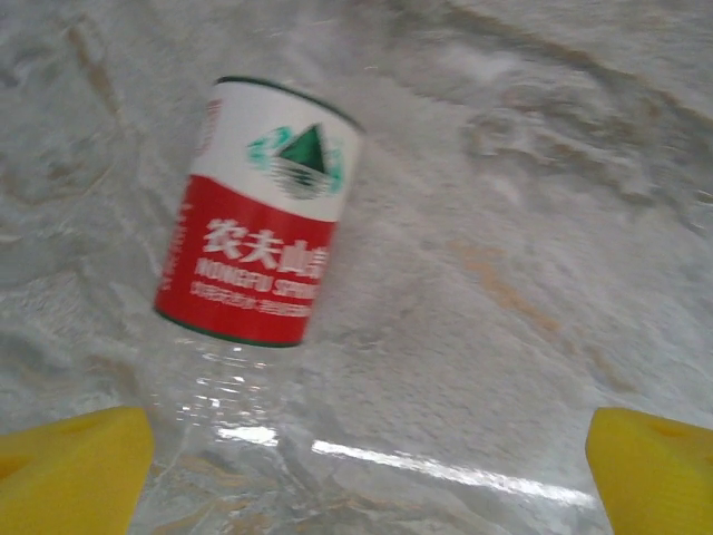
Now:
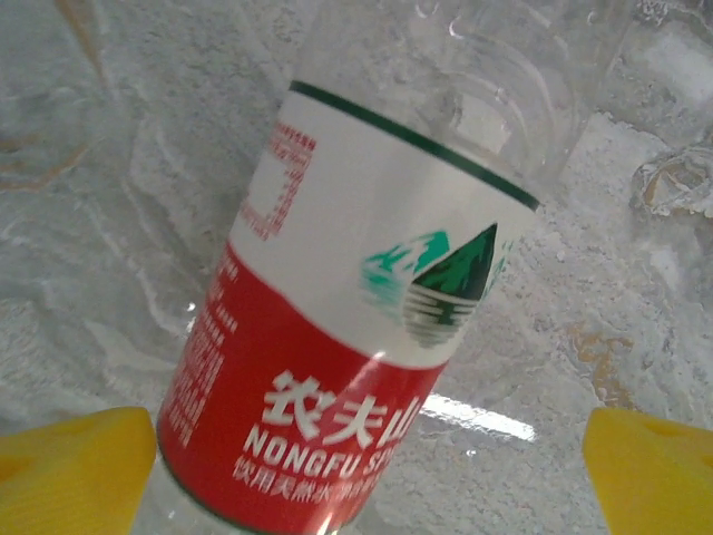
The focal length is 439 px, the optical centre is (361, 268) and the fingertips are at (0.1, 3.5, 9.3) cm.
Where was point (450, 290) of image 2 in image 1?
[300, 161]
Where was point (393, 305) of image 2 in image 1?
[265, 169]
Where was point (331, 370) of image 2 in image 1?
[238, 212]
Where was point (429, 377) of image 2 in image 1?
[310, 227]
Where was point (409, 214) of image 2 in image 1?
[267, 119]
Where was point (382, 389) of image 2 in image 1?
[273, 225]
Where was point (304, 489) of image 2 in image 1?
[234, 296]
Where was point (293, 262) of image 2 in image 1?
[215, 159]
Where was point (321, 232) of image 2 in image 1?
[226, 139]
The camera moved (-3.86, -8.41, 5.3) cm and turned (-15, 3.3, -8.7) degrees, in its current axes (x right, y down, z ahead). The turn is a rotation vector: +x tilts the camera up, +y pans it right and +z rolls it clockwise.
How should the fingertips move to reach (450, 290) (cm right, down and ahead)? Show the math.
In image 1: (300, 161)
Lens distortion: small
Corrected for the turn = (300, 161) rotated by (15, -3.3, 8.7) degrees = (294, 15)
Disparity in y = 15 - 290 = -275 px
Pixels from centre = 15 - 268 = -253 px
Depth = (focal length * move down - pixels from centre * move ahead) / disparity = (439 * (-8.41) - (-253) * 5.3) / (-275) = (-3691.99 - (-1340.9)) / (-275) = -2351.09 / (-275) = 8.5 cm
Right of the camera = (x - centre x) * depth / focal length = (450 - 361) * 8.5 / 439 = 1.7 cm
Down from the camera = (y - centre y) * depth / focal length = (290 - 268) * 8.5 / 439 = 0.4 cm
From the fingertips = (right, down, depth) - fingertips = (1.7, 0.4, 8.5) - (0.1, 3.5, 9.3) = (1.6, -3.1, -0.8) cm
Between the fingers? no
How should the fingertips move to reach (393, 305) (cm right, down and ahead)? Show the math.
In image 1: (265, 169)
Lens distortion: small
Corrected for the turn = (265, 169) rotated by (15, -3.3, 8.7) degrees = (254, 17)
Disparity in y = 17 - 305 = -288 px
Pixels from centre = 17 - 268 = -251 px
Depth = (focal length * move down - pixels from centre * move ahead) / disparity = (439 * (-8.41) - (-251) * 5.3) / (-288) = (-3691.99 - (-1330.3)) / (-288) = -2361.69 / (-288) = 8.2 cm
Right of the camera = (x - centre x) * depth / focal length = (393 - 361) * 8.2 / 439 = 0.6 cm
Down from the camera = (y - centre y) * depth / focal length = (305 - 268) * 8.2 / 439 = 0.7 cm
From the fingertips = (right, down, depth) - fingertips = (0.6, 0.7, 8.2) - (0.1, 3.5, 9.3) = (0.5, -2.8, -1.1) cm
Between the fingers? no
